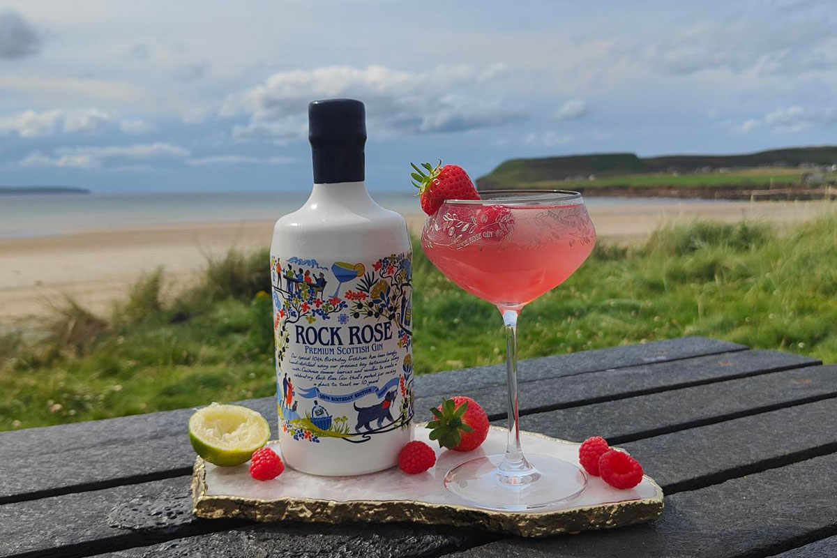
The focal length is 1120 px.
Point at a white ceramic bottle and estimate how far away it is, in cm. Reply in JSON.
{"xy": [340, 313], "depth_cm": 68.0}
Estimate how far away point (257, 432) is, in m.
0.74
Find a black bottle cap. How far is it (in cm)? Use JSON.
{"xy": [337, 139], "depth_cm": 68.7}
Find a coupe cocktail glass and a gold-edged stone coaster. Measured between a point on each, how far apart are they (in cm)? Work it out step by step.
Coupe cocktail glass: pixel (510, 280), depth ≈ 68.2 cm
Gold-edged stone coaster: pixel (416, 495), depth ≈ 67.3 cm
Difference in the image plane ≈ 14.1 cm
Depth difference = 68.2 - 67.3 = 0.9 cm
Total distance = √(difference in the image plane² + depth difference²) = √(14.1² + 0.9²) = 14.1 cm
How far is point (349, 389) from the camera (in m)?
0.69
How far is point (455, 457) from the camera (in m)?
0.75
